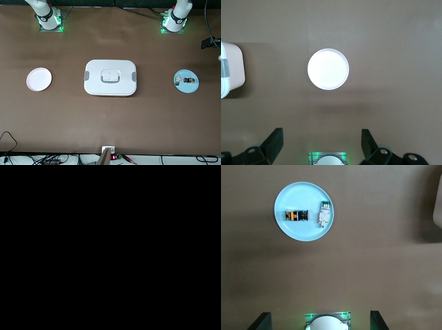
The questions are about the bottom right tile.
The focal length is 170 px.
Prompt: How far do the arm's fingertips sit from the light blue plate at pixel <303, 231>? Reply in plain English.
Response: It measures 0.426 meters.

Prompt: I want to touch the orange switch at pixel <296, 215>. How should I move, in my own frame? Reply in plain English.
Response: Go 0.101 meters left, 0.142 meters up and 0.355 meters forward.

